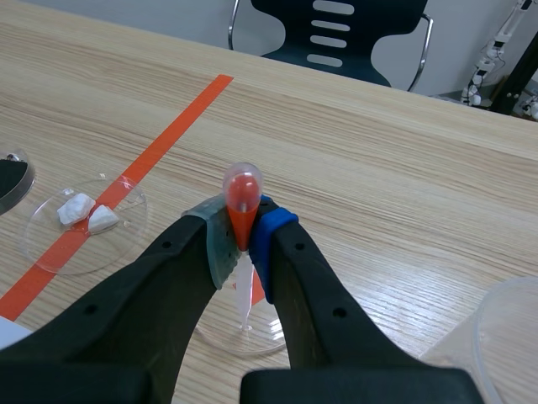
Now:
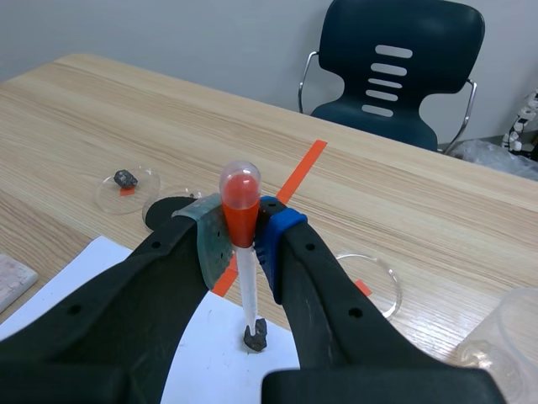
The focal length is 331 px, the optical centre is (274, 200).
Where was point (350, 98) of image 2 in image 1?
[293, 47]
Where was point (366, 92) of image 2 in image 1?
[311, 38]
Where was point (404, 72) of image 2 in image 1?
[351, 10]
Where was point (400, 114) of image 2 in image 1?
[350, 64]
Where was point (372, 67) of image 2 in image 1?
[315, 6]
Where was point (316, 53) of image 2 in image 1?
out of view
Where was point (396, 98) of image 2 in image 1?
[344, 43]
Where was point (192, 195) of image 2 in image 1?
[10, 157]
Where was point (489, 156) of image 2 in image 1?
hidden
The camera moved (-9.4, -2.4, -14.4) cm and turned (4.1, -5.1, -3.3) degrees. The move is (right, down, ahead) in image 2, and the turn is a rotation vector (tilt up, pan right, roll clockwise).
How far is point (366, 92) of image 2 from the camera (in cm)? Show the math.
Same point in image 1: (311, 38)
Lens distortion: small
With the camera's turn undone = (311, 38) rotated by (-4.1, 5.1, 3.3) degrees = (348, 67)
Disparity in y = 67 - 92 = -25 px
Pixels from centre = 67 - 200 = -133 px
Depth = (focal length × move down - pixels from centre × move ahead) / disparity = (331 × (-2.4) - (-133) × (-14.4)) / (-25) = (-794.4 - 1915.2) / (-25) = -2709.6 / (-25) = 108.4 cm
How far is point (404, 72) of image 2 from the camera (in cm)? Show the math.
Same point in image 1: (351, 10)
Lens distortion: small
With the camera's turn undone = (351, 10) rotated by (-4.1, 5.1, 3.3) degrees = (389, 41)
Disparity in y = 41 - 72 = -31 px
Pixels from centre = 41 - 200 = -159 px
Depth = (focal length × move down - pixels from centre × move ahead) / disparity = (331 × (-2.4) - (-159) × (-14.4)) / (-31) = (-794.4 - 2289.6) / (-31) = -3084 / (-31) = 99.5 cm
